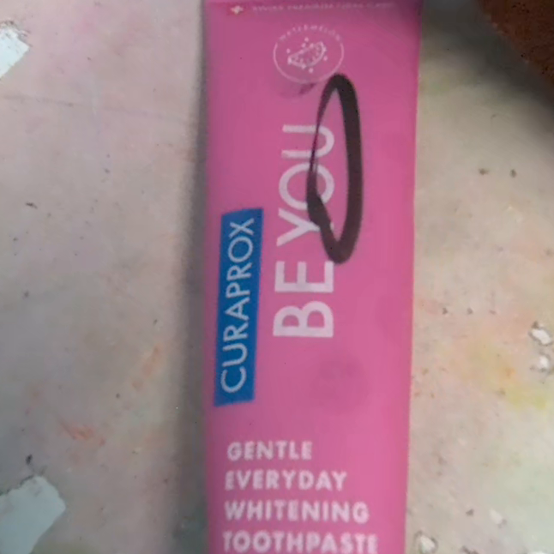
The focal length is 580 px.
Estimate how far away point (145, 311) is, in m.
0.112
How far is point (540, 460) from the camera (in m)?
0.102
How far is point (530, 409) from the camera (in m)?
0.104
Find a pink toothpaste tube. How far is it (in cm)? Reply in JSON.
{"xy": [310, 41], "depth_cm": 10.8}
